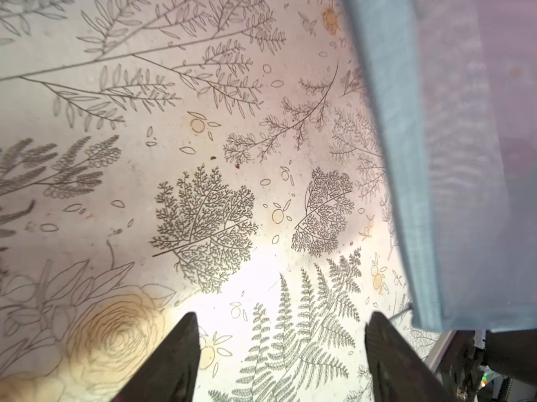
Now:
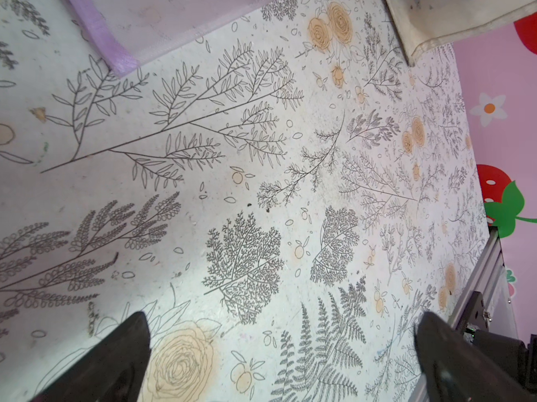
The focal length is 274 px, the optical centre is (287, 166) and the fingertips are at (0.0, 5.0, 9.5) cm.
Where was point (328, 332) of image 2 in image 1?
[314, 308]
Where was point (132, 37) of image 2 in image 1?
out of view
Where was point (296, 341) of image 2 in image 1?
[273, 315]
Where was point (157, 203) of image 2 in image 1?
[88, 146]
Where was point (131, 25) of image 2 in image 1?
out of view
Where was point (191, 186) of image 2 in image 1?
[135, 130]
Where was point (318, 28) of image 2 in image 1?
out of view
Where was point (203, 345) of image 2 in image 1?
[152, 314]
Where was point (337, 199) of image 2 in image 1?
[327, 160]
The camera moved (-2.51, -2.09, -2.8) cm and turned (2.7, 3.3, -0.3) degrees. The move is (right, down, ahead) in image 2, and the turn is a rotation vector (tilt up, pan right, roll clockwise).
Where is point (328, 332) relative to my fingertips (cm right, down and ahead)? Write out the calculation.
Same point in image 1: (314, 308)
Lens distortion: small
Corrected for the turn = (314, 308) rotated by (-2.7, -3.3, 0.3) degrees = (298, 324)
Parallax in x = 298 − 328 = -30 px
Pixels from centre = 298 − 287 = 11 px
Depth = (focal length × move right − pixels from centre × move ahead) ÷ parallax = (274 × (-2.51) − 11 × (-2.8)) ÷ (-30) = (-687.74 − (-30.8)) ÷ (-30) = -656.94 ÷ (-30) = 21.9 cm
Right of the camera ≈ 3.3 cm
Down from the camera ≈ 12.5 cm
Offset = (right, down, depth) − fingertips = (3.3, 12.5, 21.9) − (0.0, 5.0, 9.5) = (3.3, 7.5, 12.4) cm
Would the fingertips close on that exact spot? no
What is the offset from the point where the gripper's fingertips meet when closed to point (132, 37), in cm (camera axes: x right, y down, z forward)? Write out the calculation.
Same point in image 1: out of view, so can't triangulate
Estimated depth ≈ 13.9 cm
Right of the camera ≈ -7.8 cm
Down from the camera ≈ -6.1 cm
Offset = (right, down, depth) − fingertips = (-7.8, -6.1, 13.9) − (0.0, 5.0, 9.5) = (-7.8, -11.1, 4.4) cm
Would the fingertips close on that exact spot? no
